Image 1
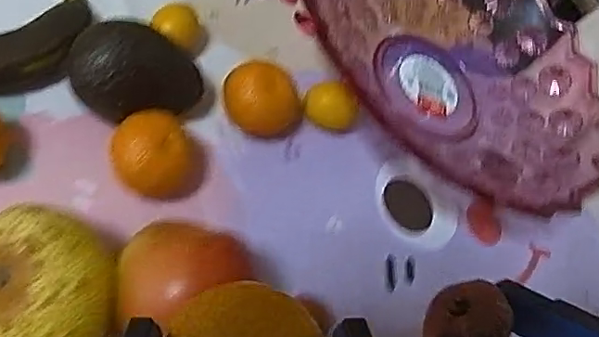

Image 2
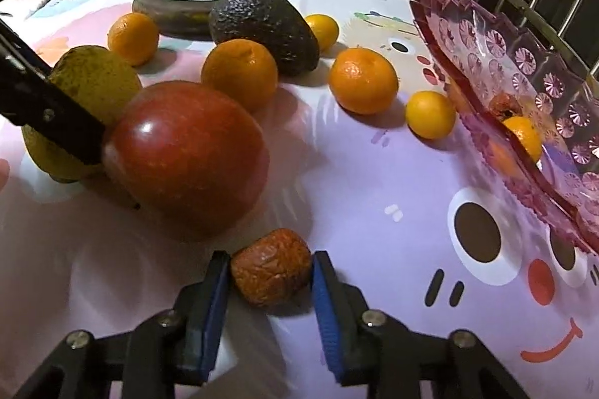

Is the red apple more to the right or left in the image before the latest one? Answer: Left
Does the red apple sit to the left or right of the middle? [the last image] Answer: Left
